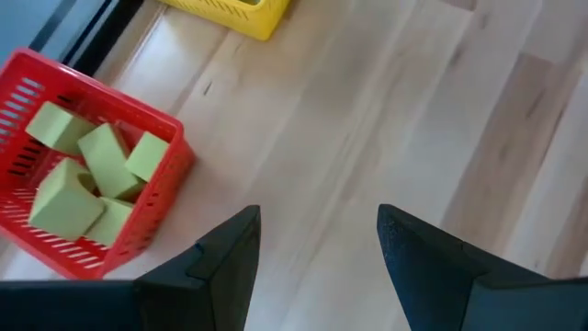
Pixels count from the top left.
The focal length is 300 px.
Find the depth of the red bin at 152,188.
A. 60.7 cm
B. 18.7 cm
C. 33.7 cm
B
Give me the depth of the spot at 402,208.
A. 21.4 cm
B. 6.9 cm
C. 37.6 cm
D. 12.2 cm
A
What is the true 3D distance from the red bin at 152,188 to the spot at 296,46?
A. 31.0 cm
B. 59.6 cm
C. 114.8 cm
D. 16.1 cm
D
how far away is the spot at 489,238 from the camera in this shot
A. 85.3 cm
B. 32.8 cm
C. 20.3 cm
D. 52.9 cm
C
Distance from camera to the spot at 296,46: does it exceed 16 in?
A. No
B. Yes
A
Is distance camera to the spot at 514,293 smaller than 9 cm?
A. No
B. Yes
B
